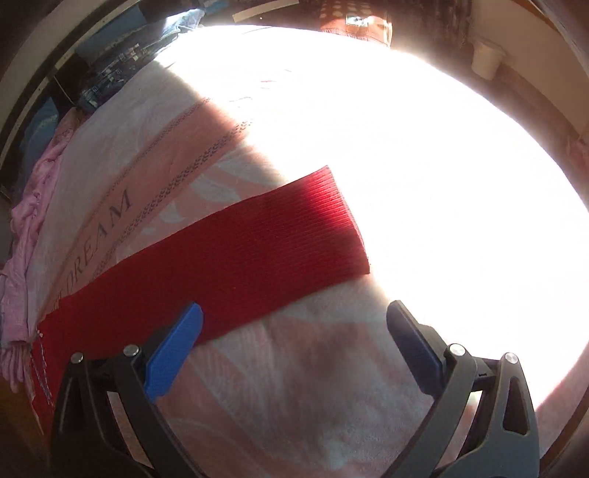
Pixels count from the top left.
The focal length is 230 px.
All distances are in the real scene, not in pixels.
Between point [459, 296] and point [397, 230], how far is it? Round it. Roughly 6 cm in a straight line.
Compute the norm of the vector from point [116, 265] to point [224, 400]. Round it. Best guess: 17 cm.
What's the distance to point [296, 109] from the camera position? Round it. Somewhere near 20 cm.
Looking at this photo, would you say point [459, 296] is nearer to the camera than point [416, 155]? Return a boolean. true
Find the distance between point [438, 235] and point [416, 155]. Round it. Best guess: 7 cm.
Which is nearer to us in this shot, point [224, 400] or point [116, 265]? Looks like point [224, 400].
